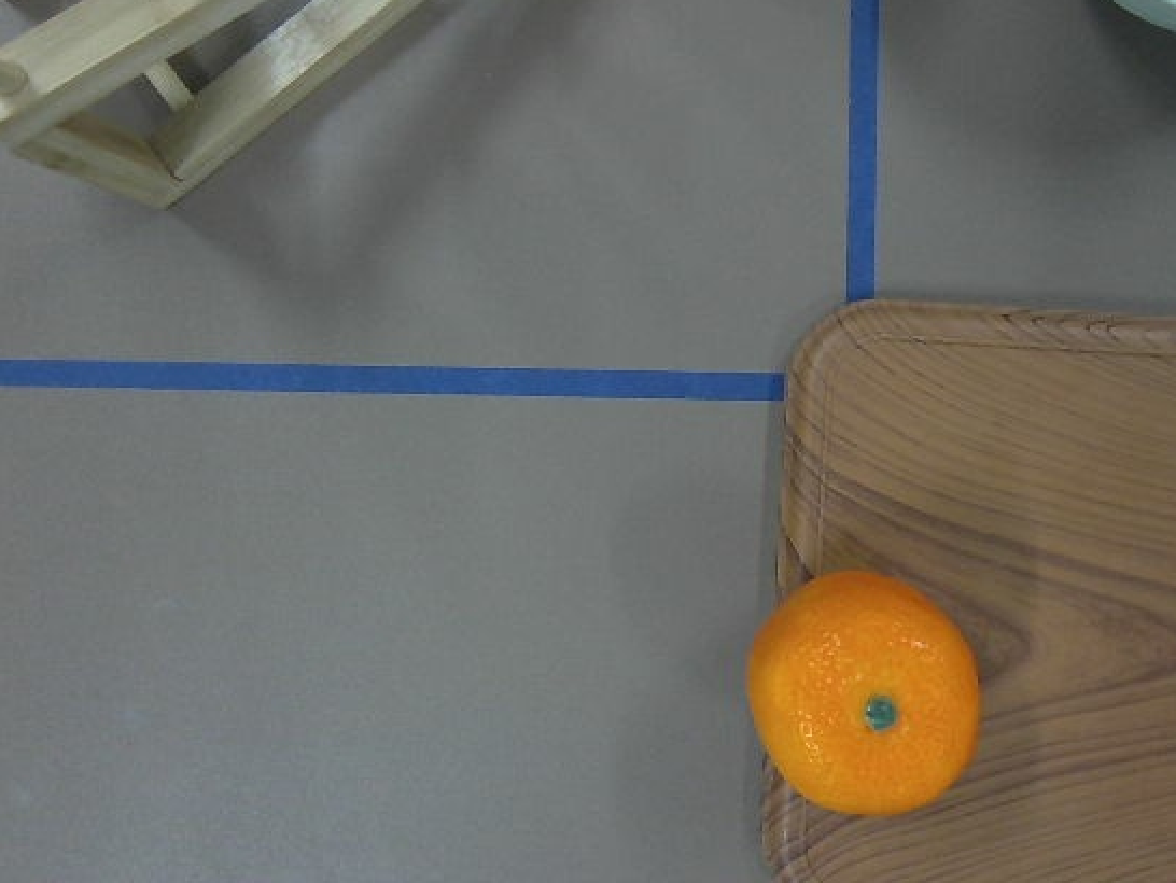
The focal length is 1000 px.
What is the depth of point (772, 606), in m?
0.352
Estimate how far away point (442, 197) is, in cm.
36.1
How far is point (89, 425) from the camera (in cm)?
36.2
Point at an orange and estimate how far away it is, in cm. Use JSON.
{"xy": [866, 692], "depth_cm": 28.7}
